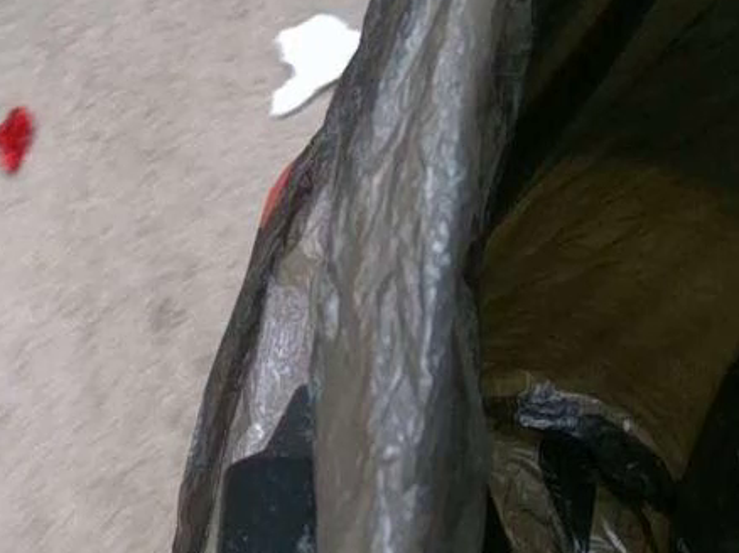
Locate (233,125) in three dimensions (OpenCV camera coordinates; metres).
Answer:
(-0.133, -0.109, 0.803)

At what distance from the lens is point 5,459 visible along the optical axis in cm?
59.9

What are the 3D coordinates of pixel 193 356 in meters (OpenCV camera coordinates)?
(-0.142, 0.048, 0.649)

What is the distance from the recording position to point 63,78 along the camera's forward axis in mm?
846

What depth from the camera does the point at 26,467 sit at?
596mm

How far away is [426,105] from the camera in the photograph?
0.370ft

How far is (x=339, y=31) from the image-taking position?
87.2cm

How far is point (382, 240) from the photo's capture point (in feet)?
0.37

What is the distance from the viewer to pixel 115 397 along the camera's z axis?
2.074 ft

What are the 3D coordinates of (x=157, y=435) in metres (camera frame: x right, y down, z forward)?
(-0.162, 0.091, 0.612)

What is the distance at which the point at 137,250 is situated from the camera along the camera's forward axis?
2.350ft

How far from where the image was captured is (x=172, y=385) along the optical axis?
637 mm
